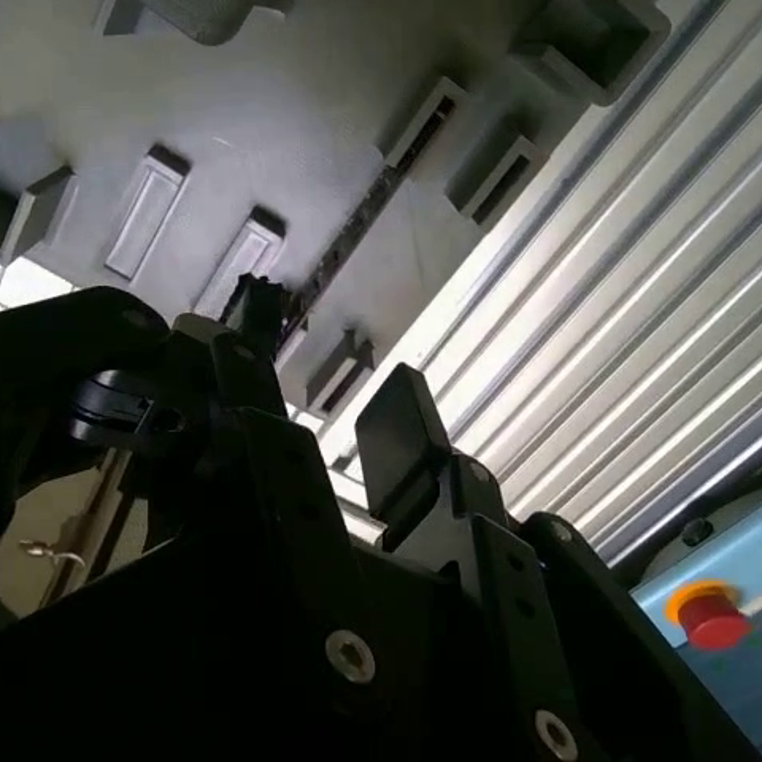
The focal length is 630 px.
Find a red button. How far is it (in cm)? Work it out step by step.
Pixel: (713, 626)
Endpoints: (700, 596), (726, 647)
Apparent size = √((726 − 700)² + (647 − 596)²) = 57 px
Actual size ≈ 2.8 cm
Distance from the camera = focal length × actual size ÷ apparent size = 630 × 2.8 ÷ 57 = 30.9 cm
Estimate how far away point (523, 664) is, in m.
0.07
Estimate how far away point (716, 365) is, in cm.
30.5
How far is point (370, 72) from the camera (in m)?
0.24
